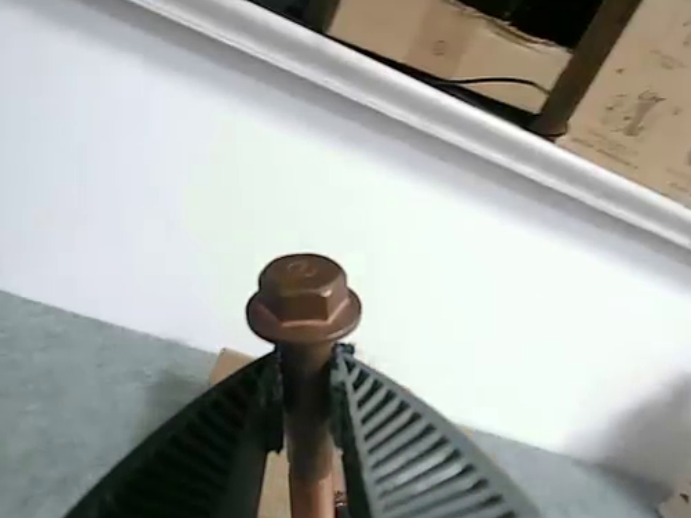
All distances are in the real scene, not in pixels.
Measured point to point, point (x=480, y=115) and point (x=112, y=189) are twenty-nine centimetres apart.
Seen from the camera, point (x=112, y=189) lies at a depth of forty-seven centimetres.
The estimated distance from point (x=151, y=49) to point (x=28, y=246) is eighteen centimetres.
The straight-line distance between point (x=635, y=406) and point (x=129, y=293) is fifty centimetres.
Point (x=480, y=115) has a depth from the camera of forty-nine centimetres.
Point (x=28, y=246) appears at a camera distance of forty-seven centimetres.
